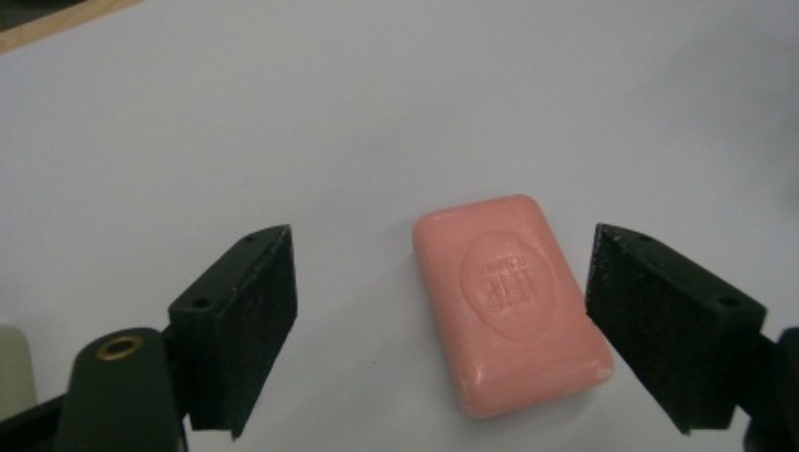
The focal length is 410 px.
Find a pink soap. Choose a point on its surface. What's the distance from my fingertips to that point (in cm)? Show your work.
Where the fingertips would meet: pixel (434, 253), depth ~ 11.4 cm
Pink soap: pixel (528, 353), depth ~ 13.3 cm
Ahead = object depth - fingertip depth = 13.3 - 11.4 = 1.9 cm
Right of the fingertips ~ 3.3 cm
Down from the fingertips ~ 3.4 cm
Distance = sqrt(ahead**2 + right**2 + down**2) = sqrt(1.9**2 + 3.3**2 + 3.4**2) = 5.1 cm
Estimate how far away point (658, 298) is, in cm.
7.6
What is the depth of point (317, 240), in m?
0.188
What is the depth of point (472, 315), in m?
0.140
